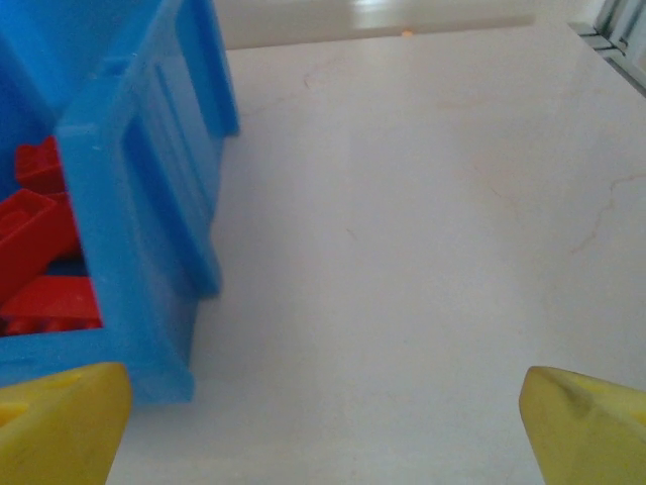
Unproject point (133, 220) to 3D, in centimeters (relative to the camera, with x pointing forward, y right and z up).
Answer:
(10.9, -5.2, 0.6)

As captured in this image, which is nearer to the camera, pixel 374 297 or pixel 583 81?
pixel 374 297

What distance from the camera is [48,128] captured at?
27.8cm

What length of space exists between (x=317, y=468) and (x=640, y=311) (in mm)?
154

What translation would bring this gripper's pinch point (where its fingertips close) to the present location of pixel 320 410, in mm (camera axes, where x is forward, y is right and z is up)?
(62, -2, -33)

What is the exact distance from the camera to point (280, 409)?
158 mm

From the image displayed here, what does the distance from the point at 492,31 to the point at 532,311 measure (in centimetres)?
29.7

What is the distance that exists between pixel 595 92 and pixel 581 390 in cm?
29.1

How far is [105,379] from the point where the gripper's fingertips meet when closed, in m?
0.05

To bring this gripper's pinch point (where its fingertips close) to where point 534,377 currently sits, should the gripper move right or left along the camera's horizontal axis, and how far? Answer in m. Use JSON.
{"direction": "right", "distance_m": 0.048}

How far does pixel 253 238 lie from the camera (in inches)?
8.58

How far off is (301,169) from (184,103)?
0.09 metres

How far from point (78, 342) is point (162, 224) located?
0.05m

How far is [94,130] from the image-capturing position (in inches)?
3.75

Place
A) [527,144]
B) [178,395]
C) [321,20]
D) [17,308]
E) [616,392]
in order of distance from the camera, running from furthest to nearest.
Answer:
[321,20]
[527,144]
[17,308]
[178,395]
[616,392]

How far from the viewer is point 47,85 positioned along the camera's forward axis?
0.26m

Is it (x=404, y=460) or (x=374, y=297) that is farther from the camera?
(x=374, y=297)

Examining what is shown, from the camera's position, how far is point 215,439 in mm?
152

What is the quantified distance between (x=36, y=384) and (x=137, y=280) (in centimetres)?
3.6

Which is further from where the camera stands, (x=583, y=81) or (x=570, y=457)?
(x=583, y=81)

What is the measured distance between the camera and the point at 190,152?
19.1 cm

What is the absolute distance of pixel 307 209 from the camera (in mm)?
229

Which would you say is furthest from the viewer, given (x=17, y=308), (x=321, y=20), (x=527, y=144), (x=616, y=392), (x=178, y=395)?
(x=321, y=20)

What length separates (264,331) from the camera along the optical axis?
18.0 cm

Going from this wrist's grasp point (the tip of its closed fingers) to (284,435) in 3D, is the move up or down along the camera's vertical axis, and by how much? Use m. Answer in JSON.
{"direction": "down", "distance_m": 0.040}

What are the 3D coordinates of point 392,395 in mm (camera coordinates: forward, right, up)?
(158, 28, -61)

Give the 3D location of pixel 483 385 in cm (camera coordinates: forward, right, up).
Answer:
(15.8, 6.5, -5.7)
